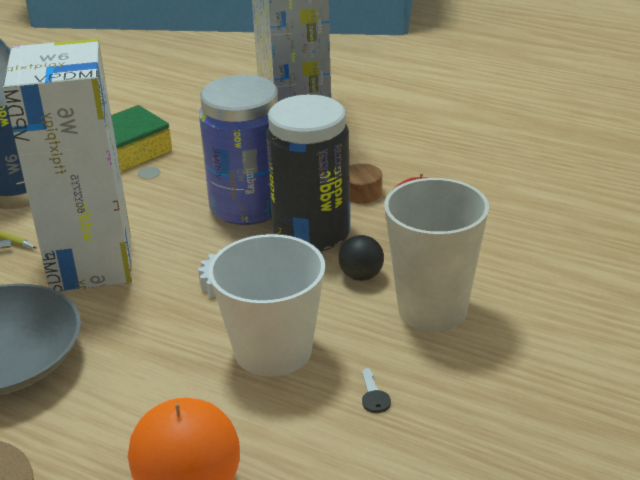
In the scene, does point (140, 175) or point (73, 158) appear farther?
point (140, 175)

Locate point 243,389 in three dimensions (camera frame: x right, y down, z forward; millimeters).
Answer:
(-59, 115, 787)

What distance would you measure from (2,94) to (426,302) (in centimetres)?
44.0

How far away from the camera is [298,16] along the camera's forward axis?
0.95 metres

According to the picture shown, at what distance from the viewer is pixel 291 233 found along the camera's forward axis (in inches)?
36.28

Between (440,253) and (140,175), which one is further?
(140,175)

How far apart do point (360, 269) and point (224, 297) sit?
160mm

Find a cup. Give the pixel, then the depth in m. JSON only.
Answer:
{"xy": [269, 323], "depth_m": 0.756}

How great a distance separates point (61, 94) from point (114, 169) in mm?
88

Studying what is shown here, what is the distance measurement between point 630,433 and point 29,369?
458 millimetres

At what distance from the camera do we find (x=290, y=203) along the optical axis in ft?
2.96

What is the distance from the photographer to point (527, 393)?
77.4cm

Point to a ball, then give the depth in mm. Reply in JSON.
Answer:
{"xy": [361, 257], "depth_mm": 871}

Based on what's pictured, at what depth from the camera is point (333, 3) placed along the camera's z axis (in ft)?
4.33

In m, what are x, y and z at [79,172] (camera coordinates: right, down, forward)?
(-0.196, -0.055, 0.836)

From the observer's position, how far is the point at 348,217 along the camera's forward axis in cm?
93.6

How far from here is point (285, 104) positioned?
2.950 ft

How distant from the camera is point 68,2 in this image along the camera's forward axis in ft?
4.48

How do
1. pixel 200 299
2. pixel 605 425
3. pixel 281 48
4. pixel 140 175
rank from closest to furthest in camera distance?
pixel 605 425 → pixel 200 299 → pixel 281 48 → pixel 140 175
